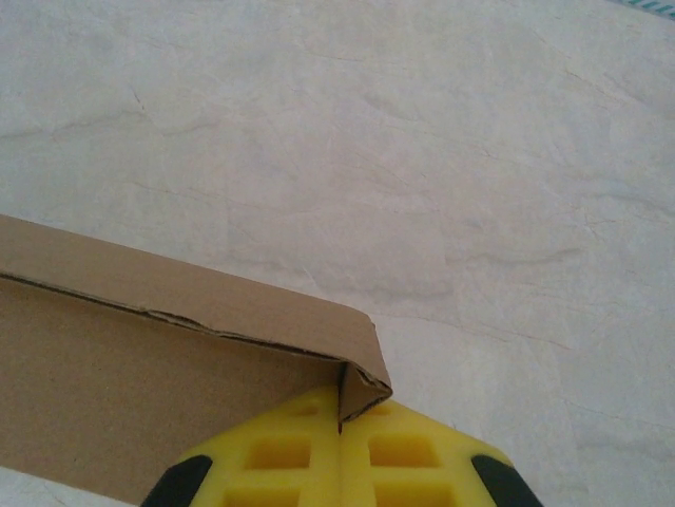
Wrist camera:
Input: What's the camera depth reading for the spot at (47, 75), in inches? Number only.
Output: 13.0
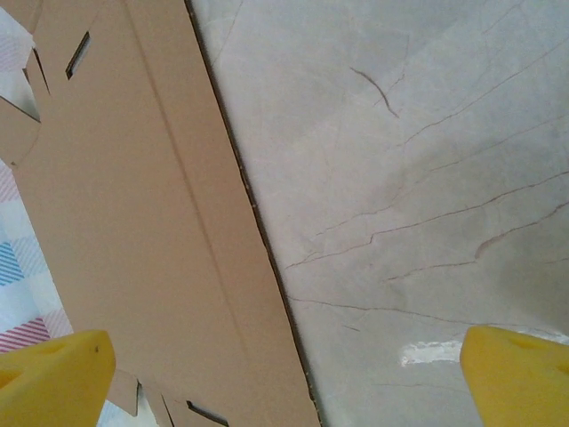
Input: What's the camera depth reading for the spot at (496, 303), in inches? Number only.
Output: 4.1
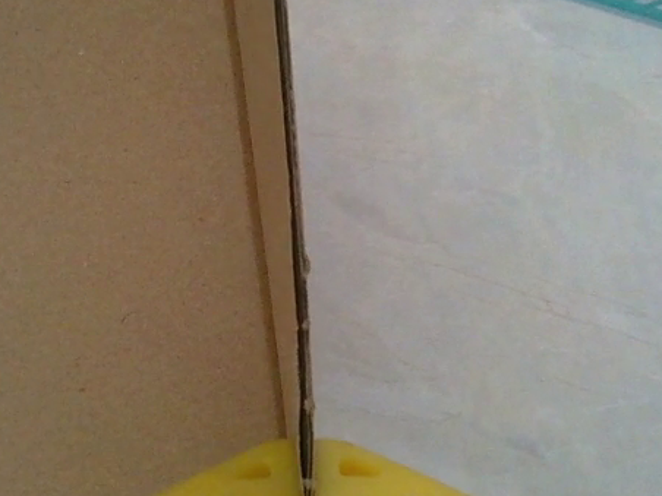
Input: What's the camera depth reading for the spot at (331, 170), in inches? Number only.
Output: 11.0
